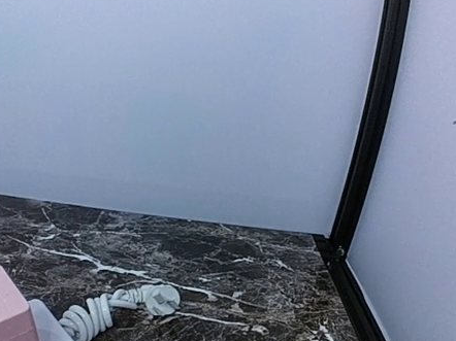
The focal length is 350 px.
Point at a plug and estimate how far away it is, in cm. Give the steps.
Pixel: (163, 301)
Edges: (144, 300), (180, 300)
Span in pixels = 180 - 144 = 36 px
Physical span ≈ 3.4 cm
Distance from the camera = focal length × physical span / span in pixels = 350 × 3.4 / 36 = 33.1 cm
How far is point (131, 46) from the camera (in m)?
0.455
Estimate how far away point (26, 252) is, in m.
0.375
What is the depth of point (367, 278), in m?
0.483
